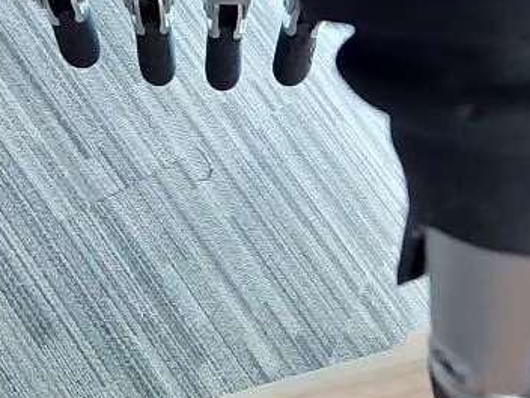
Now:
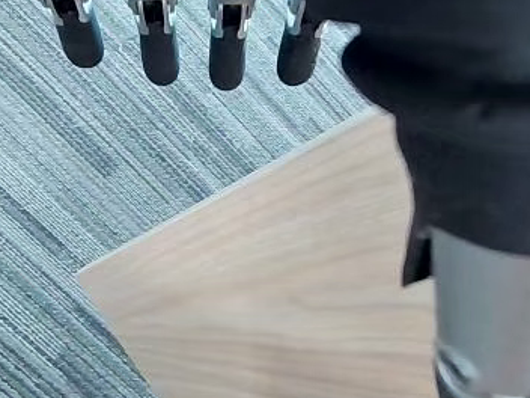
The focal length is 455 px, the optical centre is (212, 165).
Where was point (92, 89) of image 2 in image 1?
[50, 246]
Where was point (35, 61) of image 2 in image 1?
out of view
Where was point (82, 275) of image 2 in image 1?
out of view
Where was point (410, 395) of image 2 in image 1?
out of view
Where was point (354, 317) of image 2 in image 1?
out of view
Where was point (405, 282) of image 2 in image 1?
on the gripper
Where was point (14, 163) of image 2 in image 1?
out of view
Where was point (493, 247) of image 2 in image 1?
on the gripper
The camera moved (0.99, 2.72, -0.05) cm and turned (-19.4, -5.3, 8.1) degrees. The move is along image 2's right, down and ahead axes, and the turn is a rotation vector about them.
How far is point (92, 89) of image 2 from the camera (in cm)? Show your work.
Match in image 1: (50, 246)
Lens distortion: small
Without the rotation = (50, 246) rotated by (19.4, 5.3, -8.1) degrees = (99, 109)
Shift in y = 109 - 89 = 20 px
Pixels from centre = 109 - 165 = -56 px
Depth = (focal length * move down - pixels from centre * move ahead) / shift = (455 * 2.72 - (-56) * (-0.05)) / 20 = (1237.6 - 2.8) / 20 = 1234.8 / 20 = 61.7 cm
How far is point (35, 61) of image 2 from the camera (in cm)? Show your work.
Match in image 1: out of view, so can't triangulate
Depth by eye ~ 60.1 cm
